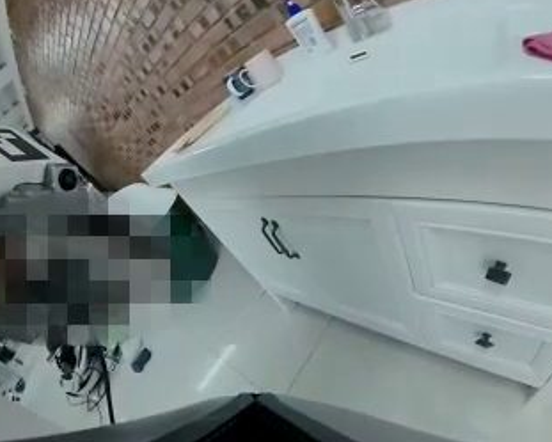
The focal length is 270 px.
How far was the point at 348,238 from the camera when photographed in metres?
0.487

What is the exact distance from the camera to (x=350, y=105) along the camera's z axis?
0.917 feet

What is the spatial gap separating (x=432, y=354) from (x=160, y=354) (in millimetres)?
1300

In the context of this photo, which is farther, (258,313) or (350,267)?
(258,313)

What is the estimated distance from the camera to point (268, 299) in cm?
119.1

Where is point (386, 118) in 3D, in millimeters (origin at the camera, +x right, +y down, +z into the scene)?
(111, -106, 259)

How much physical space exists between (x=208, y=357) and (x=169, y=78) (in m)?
1.449

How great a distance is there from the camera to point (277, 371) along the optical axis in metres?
0.883

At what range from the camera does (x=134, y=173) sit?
253.9cm

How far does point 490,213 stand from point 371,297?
0.358 meters

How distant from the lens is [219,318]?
1271 millimetres

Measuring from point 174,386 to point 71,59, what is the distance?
240.8cm

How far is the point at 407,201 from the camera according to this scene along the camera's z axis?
34.7 centimetres

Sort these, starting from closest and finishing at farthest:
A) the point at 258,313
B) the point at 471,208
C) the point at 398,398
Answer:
the point at 471,208 < the point at 398,398 < the point at 258,313

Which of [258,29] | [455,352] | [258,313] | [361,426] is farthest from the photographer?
[258,313]

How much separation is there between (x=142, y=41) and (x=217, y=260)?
134.7 cm

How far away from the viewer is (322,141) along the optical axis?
332 mm

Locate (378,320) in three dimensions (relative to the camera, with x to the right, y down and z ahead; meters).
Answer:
(0.266, 0.247, 0.629)

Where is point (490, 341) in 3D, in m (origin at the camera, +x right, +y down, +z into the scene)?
(0.400, 0.207, 0.388)

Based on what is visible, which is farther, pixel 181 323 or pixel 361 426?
pixel 181 323

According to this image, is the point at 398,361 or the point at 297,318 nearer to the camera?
the point at 398,361

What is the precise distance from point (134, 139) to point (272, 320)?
1855mm

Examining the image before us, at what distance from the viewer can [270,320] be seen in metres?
1.091
